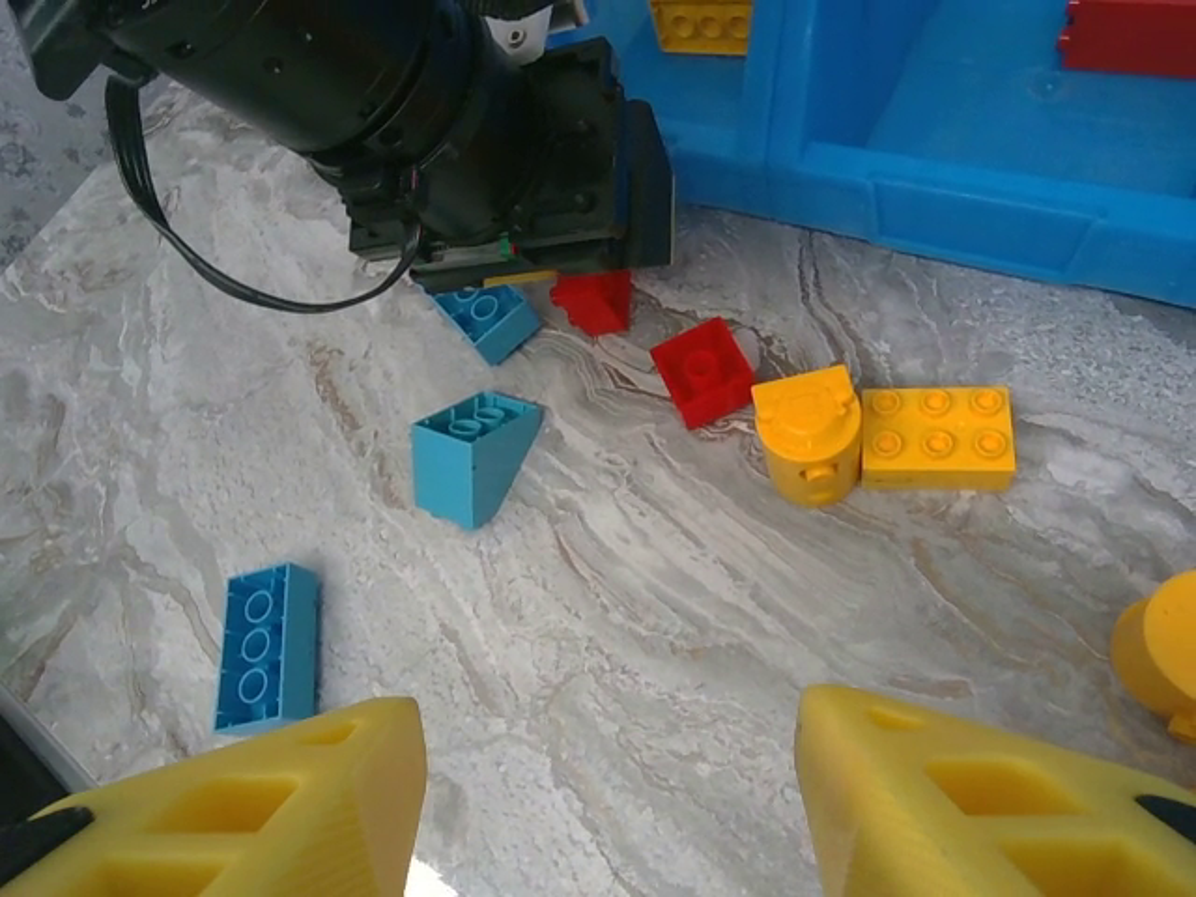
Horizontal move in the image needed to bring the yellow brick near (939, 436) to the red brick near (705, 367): left.
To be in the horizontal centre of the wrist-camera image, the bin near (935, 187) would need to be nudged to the left.
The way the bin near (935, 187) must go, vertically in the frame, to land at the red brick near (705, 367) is down.
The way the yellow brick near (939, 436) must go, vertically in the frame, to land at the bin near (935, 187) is up.
